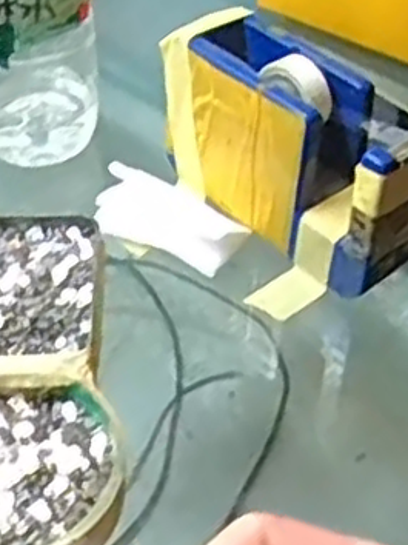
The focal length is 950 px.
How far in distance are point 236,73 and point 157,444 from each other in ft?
0.836

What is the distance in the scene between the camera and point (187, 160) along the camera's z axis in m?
0.466

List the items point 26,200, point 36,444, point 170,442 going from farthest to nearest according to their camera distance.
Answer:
point 26,200, point 170,442, point 36,444

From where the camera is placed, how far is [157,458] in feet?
1.879

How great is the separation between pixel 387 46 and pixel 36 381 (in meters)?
0.352

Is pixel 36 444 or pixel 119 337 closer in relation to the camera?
pixel 36 444

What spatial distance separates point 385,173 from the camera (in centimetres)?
37.0

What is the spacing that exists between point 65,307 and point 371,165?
0.463 feet

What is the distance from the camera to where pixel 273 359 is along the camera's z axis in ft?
2.034

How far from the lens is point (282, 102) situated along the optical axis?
15.57 inches

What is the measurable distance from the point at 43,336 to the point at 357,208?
0.139m

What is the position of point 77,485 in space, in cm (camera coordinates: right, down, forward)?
(-4.4, 7.4, 34.4)

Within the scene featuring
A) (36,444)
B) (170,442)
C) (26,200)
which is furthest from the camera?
(26,200)

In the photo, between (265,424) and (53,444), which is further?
(265,424)

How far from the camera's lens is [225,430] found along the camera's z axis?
0.592 metres

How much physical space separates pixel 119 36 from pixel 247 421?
35.0 centimetres

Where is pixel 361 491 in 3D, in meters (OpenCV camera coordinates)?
(0.094, 0.130, 0.588)

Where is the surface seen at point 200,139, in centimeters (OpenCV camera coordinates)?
(-0.1, -6.4, 44.8)

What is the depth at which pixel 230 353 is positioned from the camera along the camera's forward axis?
62.7cm

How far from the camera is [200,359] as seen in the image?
0.627m

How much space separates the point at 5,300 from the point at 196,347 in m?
0.248

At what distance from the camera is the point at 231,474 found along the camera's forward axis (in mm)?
581
